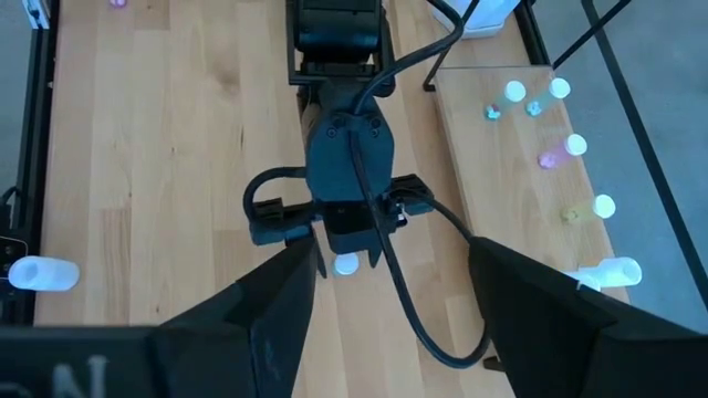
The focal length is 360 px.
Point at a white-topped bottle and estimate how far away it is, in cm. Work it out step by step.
Pixel: (556, 93)
Edge pixels: (530, 115), (566, 81)
Size in pixels = √((566 - 530)² + (115 - 81)²) = 50 px
Actual size ≈ 6.4 cm
Distance = focal length × actual size / size in pixels = 360 × 6.4 / 50 = 46.1 cm
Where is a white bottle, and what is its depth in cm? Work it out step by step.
Pixel: (42, 274)
Edge pixels: (43, 289), (45, 257)
Size in pixels = √((45 - 43)² + (289 - 257)²) = 32 px
Actual size ≈ 3.2 cm
Distance = focal length × actual size / size in pixels = 360 × 3.2 / 32 = 36.0 cm
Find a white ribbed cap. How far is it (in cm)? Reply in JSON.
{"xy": [603, 203], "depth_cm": 42.4}
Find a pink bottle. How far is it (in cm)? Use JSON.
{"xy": [571, 147], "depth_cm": 44.4}
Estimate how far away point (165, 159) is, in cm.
46.1
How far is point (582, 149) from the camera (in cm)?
44.5
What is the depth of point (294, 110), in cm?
51.1
